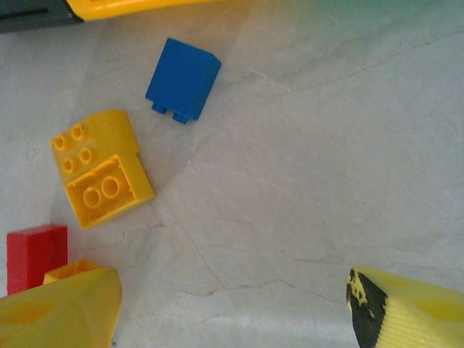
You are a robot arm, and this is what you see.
Straight-line range from the fingertips to the loose blue lego: 117 mm.
